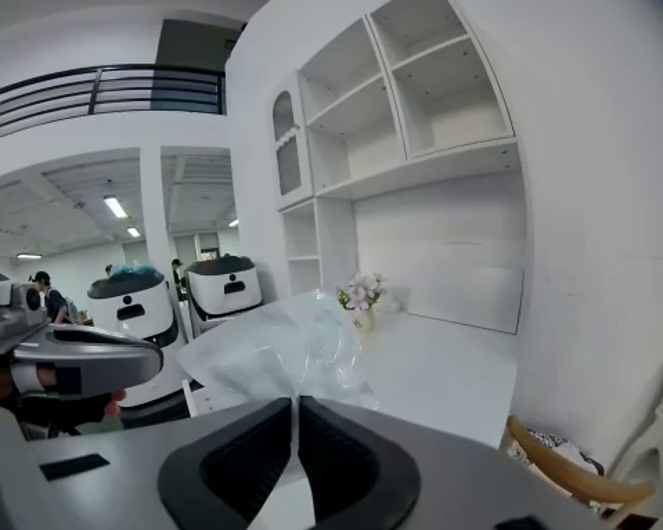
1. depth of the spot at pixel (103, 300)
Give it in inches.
29.6 inches
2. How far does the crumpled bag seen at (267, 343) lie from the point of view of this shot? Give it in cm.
10.8 centimetres
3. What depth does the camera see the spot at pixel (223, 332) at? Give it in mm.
109 millimetres
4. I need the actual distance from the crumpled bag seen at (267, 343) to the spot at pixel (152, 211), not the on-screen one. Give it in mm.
2329 millimetres
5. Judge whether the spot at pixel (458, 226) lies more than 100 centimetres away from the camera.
no
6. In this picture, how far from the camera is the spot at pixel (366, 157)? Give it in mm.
924 millimetres
